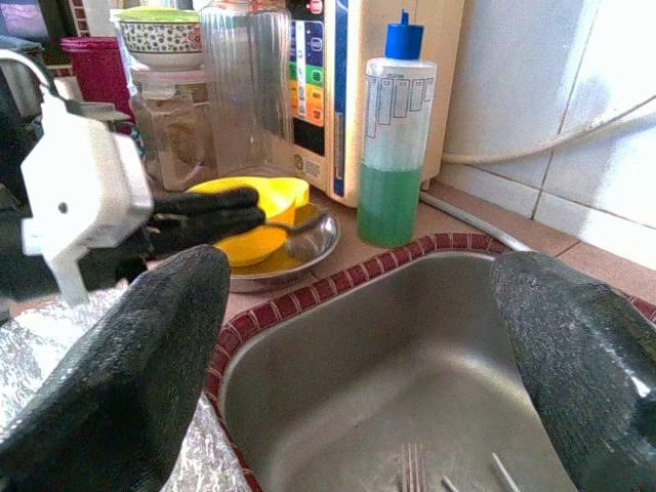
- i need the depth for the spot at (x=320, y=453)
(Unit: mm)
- 385 millimeters
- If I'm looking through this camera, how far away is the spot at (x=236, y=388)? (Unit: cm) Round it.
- 31 centimeters
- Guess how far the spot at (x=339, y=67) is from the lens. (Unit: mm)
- 390 millimeters
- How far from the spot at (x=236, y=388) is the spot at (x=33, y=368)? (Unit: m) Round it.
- 0.13 meters
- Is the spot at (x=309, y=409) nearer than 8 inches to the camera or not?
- no
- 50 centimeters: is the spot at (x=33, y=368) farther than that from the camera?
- no
